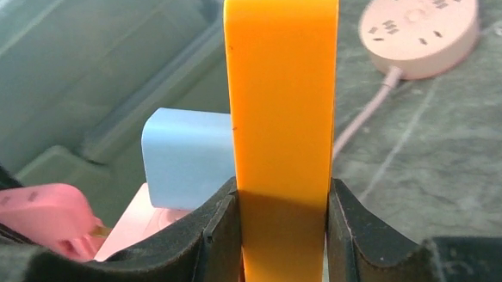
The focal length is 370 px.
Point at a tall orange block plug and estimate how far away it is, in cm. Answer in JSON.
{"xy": [281, 6], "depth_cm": 9.6}
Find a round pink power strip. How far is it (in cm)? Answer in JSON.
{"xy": [418, 23], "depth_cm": 32.2}
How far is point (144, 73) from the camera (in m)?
0.295
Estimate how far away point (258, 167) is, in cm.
11.9
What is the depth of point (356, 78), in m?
0.358
